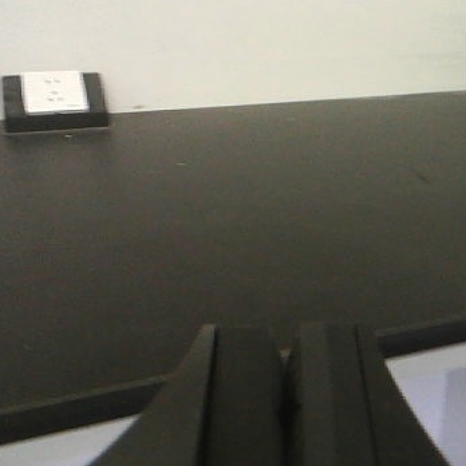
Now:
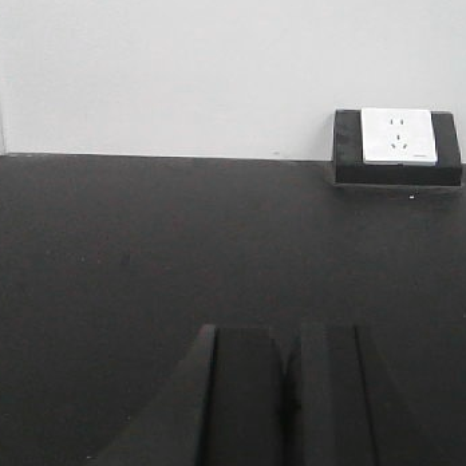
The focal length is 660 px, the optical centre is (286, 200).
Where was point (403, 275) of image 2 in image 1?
[46, 180]
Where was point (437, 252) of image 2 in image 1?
[76, 165]
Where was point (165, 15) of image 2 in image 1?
out of view
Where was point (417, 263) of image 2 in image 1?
[58, 172]
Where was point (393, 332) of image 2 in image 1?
[28, 209]
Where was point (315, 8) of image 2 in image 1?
out of view
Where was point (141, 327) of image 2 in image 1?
out of view
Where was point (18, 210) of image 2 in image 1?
out of view
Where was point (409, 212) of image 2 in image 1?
[62, 145]
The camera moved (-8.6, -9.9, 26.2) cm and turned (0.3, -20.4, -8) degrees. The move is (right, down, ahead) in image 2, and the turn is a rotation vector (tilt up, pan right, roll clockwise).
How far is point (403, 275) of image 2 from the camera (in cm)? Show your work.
Same point in image 1: (46, 180)
Lens distortion: small
Corrected for the turn = (46, 180) rotated by (-0.3, 20.4, 8) degrees = (295, 169)
Disparity in x = 295 - 403 = -108 px
Pixels from centre = 295 - 286 = 9 px
Depth = (focal length * move right - pixels from centre * move ahead) / disparity = (660 * (-8.6) - 9 * 26.2) / (-108) = (-5676 - 235.8) / (-108) = -5911.8 / (-108) = 54.7 cm
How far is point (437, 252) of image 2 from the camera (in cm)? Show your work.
Same point in image 1: (76, 165)
Lens distortion: small
Corrected for the turn = (76, 165) rotated by (-0.3, 20.4, 8) degrees = (323, 158)
Disparity in x = 323 - 437 = -114 px
Pixels from centre = 323 - 286 = 37 px
Depth = (focal length * move right - pixels from centre * move ahead) / disparity = (660 * (-8.6) - 37 * 26.2) / (-114) = (-5676 - 969.4) / (-114) = -6645.4 / (-114) = 58.3 cm
